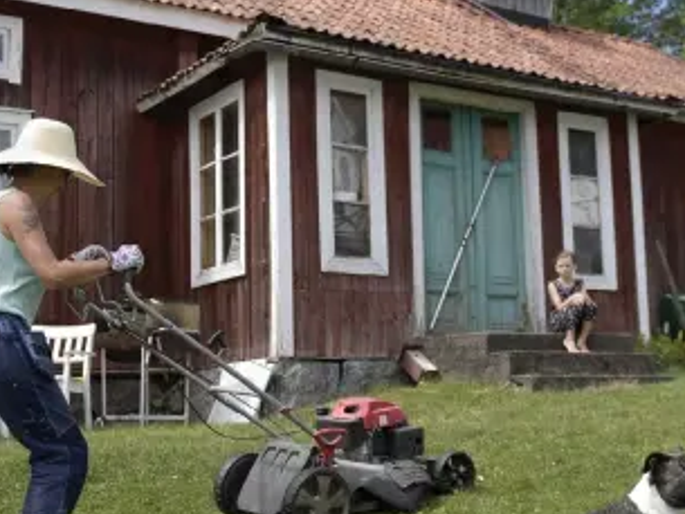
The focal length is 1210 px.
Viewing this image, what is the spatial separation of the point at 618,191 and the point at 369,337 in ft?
13.1

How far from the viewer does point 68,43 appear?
12321 mm

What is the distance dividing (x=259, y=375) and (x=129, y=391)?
73.8 inches

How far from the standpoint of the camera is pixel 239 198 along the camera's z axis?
38.4 ft

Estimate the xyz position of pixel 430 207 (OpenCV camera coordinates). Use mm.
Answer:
(897, -507, 12437)

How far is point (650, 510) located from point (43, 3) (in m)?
9.07

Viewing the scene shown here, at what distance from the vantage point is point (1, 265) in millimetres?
4734

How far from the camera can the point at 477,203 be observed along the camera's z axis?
12.8m

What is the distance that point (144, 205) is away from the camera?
1262cm

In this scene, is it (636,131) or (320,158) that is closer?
(320,158)

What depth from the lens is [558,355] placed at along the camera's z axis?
436 inches

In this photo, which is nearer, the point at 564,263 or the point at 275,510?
the point at 275,510

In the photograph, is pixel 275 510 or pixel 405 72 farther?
pixel 405 72

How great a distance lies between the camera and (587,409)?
362 inches

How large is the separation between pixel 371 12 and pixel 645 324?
16.2ft

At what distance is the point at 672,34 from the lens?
3922 centimetres

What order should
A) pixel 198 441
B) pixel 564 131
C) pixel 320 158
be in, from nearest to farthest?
1. pixel 198 441
2. pixel 320 158
3. pixel 564 131

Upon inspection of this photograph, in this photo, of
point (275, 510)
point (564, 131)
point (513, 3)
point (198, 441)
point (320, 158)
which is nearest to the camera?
point (275, 510)

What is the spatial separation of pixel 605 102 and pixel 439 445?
6520 mm

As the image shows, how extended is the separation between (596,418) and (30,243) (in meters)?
5.20

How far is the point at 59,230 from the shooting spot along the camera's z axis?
12.0 meters

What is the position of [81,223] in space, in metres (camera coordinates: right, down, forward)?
(-2.65, -0.34, 12.22)

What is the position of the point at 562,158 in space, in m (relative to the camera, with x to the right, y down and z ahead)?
(2.44, -1.10, 13.51)
